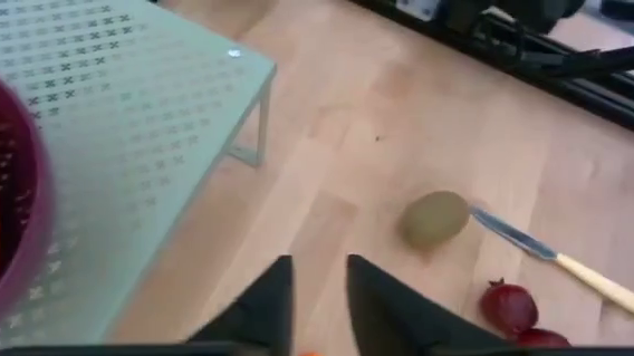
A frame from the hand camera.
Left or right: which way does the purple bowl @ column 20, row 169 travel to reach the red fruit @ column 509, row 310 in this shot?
Right

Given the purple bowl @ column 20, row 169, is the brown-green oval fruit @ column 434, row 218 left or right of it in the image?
Right

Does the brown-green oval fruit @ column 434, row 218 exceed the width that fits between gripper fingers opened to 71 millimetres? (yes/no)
No

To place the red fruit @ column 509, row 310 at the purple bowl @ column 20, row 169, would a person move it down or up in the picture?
Up

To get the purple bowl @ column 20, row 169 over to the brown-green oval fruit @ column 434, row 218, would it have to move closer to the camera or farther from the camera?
Farther

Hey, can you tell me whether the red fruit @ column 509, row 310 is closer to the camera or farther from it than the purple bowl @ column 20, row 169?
Farther

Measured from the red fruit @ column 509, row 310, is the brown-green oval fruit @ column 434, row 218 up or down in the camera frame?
Up

